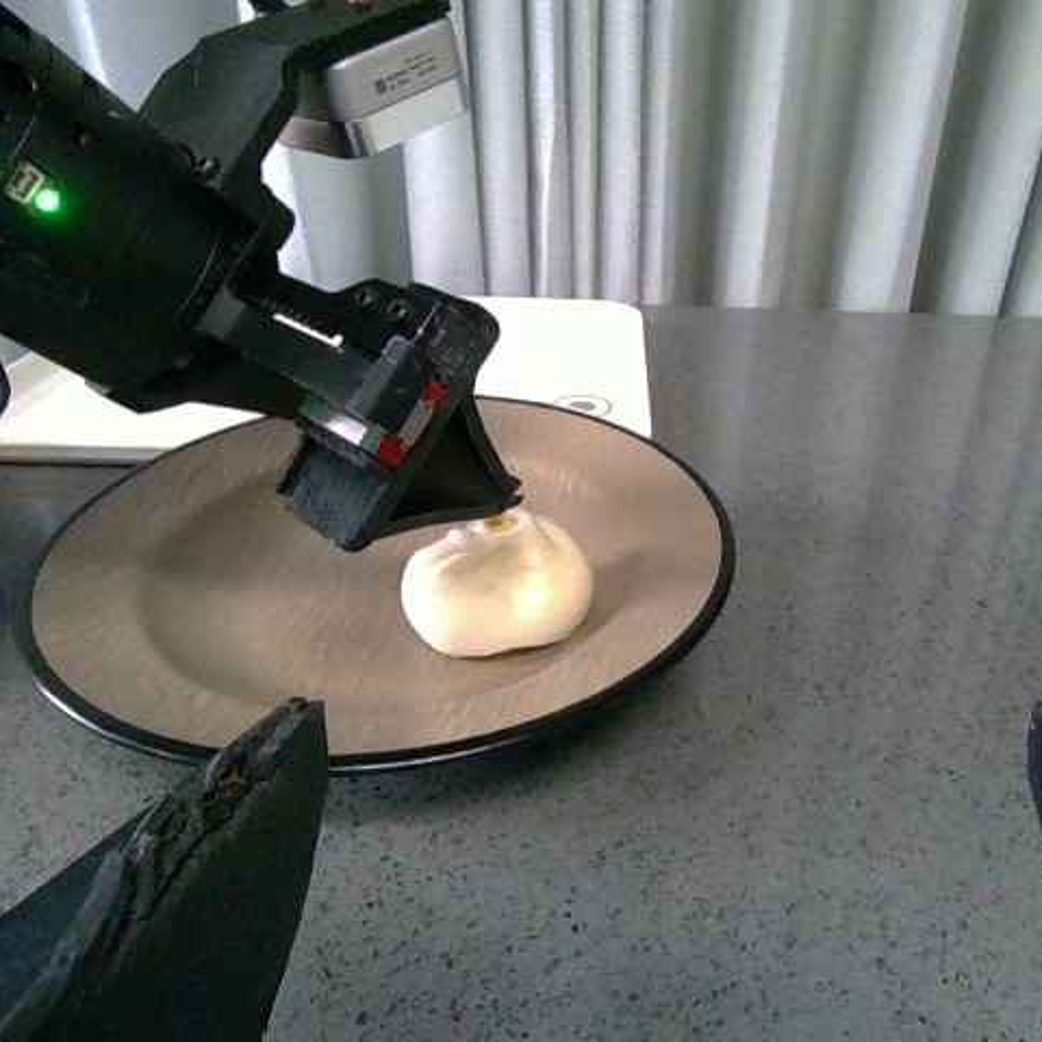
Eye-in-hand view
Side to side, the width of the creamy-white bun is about 4.0 cm.
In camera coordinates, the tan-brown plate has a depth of 28.0 cm.
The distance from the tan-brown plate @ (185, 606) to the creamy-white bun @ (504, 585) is 11.0 cm.
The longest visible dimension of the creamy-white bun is 5.7 cm.
